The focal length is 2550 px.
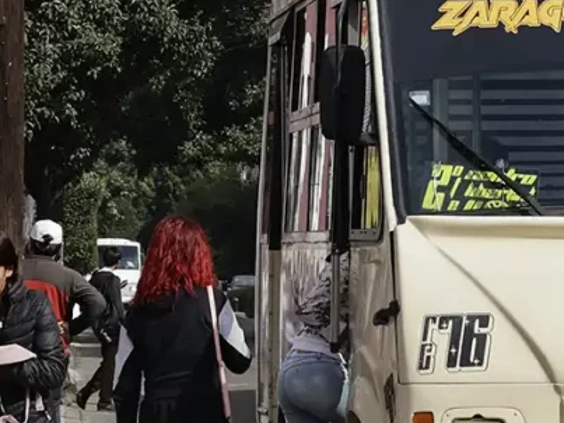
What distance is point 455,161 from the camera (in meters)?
8.69

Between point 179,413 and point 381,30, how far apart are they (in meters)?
1.56

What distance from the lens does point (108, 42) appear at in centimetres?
3531

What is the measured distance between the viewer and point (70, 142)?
122ft

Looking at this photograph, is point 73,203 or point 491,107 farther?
point 73,203

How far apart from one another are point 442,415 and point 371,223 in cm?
95

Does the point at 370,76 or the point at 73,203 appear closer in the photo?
the point at 370,76

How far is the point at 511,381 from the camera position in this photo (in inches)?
321

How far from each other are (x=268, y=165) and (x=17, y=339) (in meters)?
3.15

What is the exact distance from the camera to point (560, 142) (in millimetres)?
8695

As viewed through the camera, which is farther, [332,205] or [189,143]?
[189,143]

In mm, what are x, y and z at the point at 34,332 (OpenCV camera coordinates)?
(-898, 439, 9271)

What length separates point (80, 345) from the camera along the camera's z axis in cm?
4548

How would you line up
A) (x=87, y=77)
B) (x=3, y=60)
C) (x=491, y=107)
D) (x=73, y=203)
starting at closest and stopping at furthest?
(x=491, y=107), (x=3, y=60), (x=87, y=77), (x=73, y=203)

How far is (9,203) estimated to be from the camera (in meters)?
17.0

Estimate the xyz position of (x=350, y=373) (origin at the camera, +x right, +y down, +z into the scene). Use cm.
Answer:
(25, 59, 925)

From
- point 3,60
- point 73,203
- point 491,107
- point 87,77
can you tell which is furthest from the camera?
point 73,203

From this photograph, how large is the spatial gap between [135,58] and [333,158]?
27.3 meters

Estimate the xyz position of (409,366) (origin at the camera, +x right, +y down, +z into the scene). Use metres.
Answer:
(0.41, 0.50, 8.19)

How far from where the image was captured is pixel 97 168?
5794cm

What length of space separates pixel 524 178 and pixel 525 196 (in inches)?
3.5

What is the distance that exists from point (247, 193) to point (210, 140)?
3748 centimetres

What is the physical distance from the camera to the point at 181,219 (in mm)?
9514
